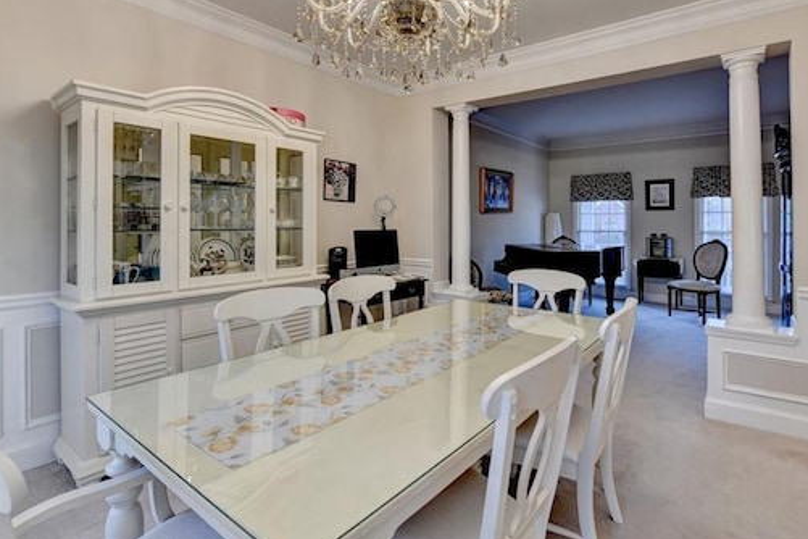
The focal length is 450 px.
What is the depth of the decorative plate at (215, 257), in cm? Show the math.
Endpoints: (197, 263), (238, 263)
Actual span ≈ 24.1 cm
Apparent span = 238 - 197 = 41 px
Depth = focal length · actual span / apparent span = 450 · 24.1 / 41 = 264.5 cm
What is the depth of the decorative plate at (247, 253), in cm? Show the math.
Endpoints: (247, 235), (247, 270)
Actual span ≈ 21.6 cm
Apparent span = 270 - 235 = 35 px
Depth = focal length · actual span / apparent span = 450 · 21.6 / 35 = 277.7 cm
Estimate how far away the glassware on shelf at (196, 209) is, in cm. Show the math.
Endpoints: (196, 184), (196, 228)
Actual span ≈ 25.1 cm
Apparent span = 228 - 184 = 44 px
Depth = focal length · actual span / apparent span = 450 · 25.1 / 44 = 256.7 cm
